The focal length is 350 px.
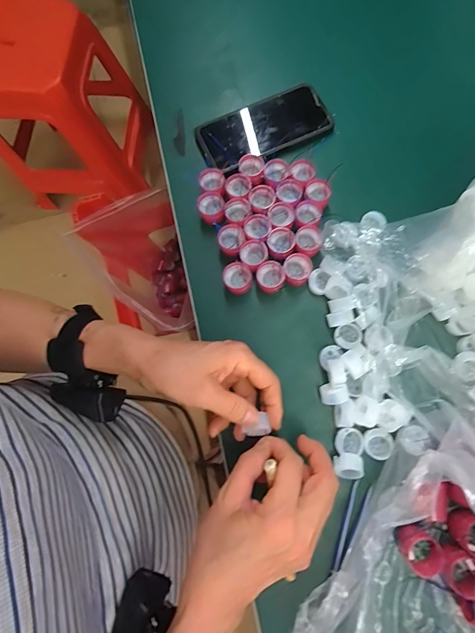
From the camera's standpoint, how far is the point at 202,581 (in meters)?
0.269

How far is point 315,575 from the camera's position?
1.084 ft

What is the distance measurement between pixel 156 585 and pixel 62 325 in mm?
232

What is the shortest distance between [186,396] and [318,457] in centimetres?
11.8

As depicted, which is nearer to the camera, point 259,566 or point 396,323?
point 259,566

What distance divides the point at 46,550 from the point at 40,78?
3.617 feet

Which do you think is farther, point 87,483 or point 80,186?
point 80,186

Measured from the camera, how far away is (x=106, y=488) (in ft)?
1.190

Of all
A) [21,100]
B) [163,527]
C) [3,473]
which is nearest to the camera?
[3,473]

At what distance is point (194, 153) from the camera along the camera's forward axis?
42.5 centimetres

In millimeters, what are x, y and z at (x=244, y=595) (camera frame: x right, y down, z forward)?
(7, 193, 273)

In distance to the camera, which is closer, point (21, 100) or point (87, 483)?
point (87, 483)

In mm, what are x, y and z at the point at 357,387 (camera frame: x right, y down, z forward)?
(124, 70, 360)

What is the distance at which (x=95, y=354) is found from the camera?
333 millimetres

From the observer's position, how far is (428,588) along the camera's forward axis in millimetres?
329

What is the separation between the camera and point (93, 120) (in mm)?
923

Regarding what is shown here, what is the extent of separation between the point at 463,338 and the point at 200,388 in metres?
0.276

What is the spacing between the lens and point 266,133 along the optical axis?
41.0cm

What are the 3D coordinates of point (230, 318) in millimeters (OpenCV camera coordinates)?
(-5, -1, 403)

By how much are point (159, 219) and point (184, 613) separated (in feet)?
2.478

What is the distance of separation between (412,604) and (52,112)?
1093 mm

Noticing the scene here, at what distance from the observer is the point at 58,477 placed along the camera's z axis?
0.955 feet

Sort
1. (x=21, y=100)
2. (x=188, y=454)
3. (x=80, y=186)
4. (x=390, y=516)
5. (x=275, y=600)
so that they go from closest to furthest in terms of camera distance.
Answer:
1. (x=390, y=516)
2. (x=275, y=600)
3. (x=188, y=454)
4. (x=21, y=100)
5. (x=80, y=186)
